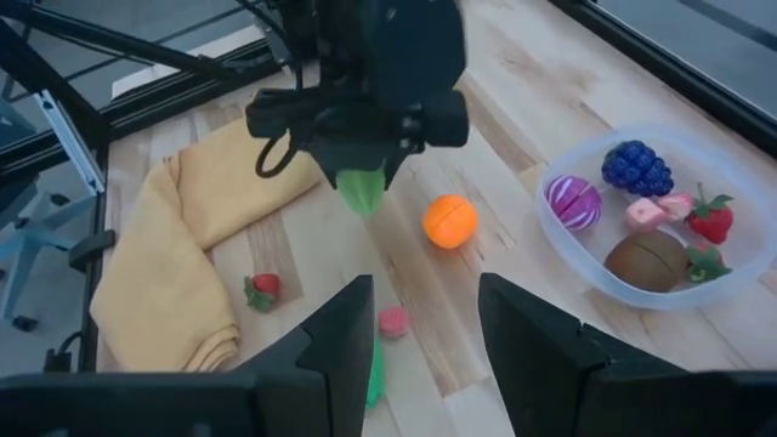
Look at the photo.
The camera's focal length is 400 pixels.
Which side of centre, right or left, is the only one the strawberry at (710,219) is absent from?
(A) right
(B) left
(B)
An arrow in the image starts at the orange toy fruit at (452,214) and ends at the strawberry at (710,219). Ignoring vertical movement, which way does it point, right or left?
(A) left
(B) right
(B)
